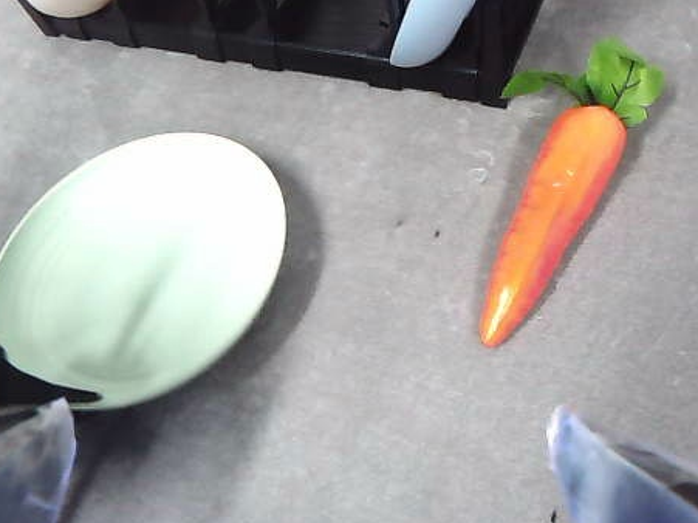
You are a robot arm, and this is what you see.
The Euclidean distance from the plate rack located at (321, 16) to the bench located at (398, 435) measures 0.306m.
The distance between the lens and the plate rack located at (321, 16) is 0.504m.
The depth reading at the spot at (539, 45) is 0.457m.
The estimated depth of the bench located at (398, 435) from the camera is 0.356m.
